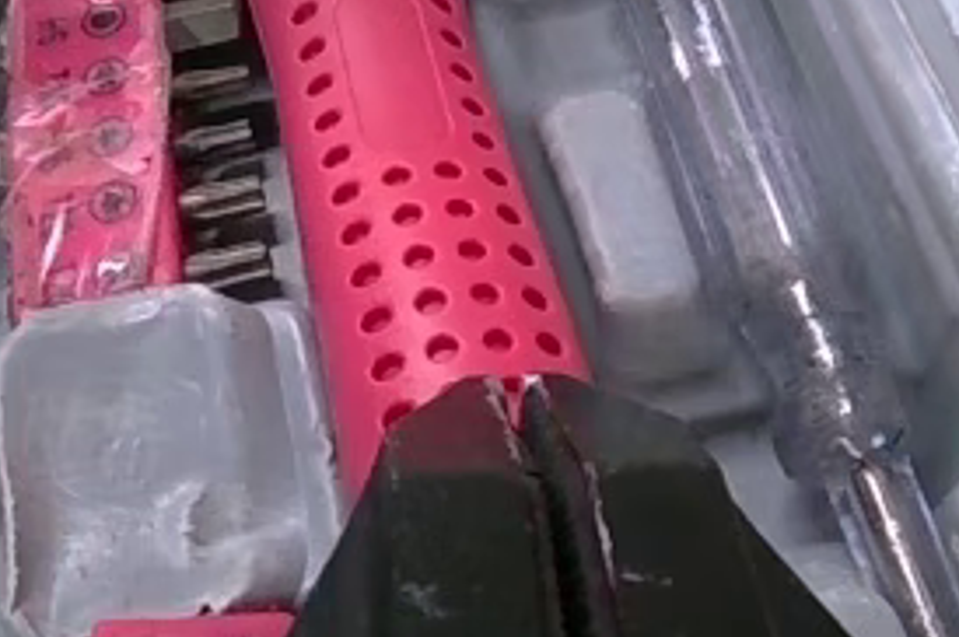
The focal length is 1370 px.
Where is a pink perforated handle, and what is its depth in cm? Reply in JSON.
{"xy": [435, 285], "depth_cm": 11.6}
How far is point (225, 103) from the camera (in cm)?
14.1
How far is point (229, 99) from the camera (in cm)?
14.1
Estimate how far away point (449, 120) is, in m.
0.125
